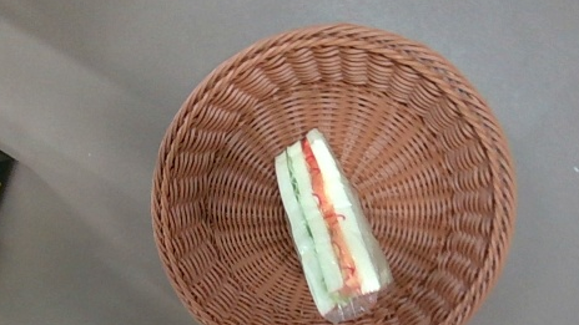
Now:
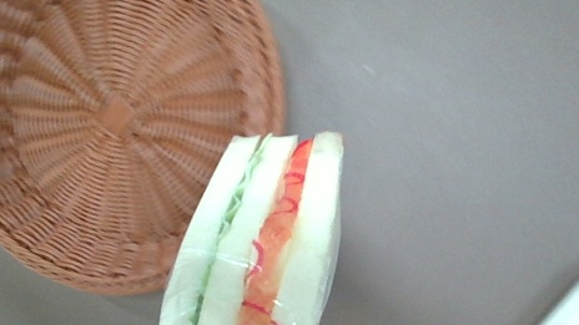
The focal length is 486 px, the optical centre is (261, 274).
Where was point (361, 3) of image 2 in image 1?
[578, 106]
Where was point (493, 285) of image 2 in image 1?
out of view
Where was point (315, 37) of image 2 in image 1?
[526, 138]
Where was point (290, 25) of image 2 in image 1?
[502, 125]
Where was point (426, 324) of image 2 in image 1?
out of view
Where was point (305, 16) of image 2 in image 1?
[518, 118]
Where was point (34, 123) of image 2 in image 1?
[231, 212]
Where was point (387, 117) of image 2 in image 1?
out of view
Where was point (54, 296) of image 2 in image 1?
out of view
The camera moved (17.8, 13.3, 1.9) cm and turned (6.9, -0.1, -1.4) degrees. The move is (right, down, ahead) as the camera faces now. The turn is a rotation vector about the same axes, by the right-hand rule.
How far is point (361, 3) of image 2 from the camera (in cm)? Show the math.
Match in image 1: (578, 106)
Lens distortion: small
With the camera's turn undone = (578, 106) rotated by (-6.9, 0.1, 1.4) degrees = (572, 176)
Parallax in x = 572 - 361 = 211 px
Pixels from centre = 572 - 261 = 311 px
Depth = (focal length * move right - pixels from centre * move ahead) / parallax = (486 * 17.8 - 311 * 1.9) / 211 = (8650.8 - 590.9) / 211 = 8059.9 / 211 = 38.2 cm
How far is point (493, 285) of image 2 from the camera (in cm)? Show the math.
Match in image 1: out of view, so can't triangulate
Depth ≈ 41.1 cm
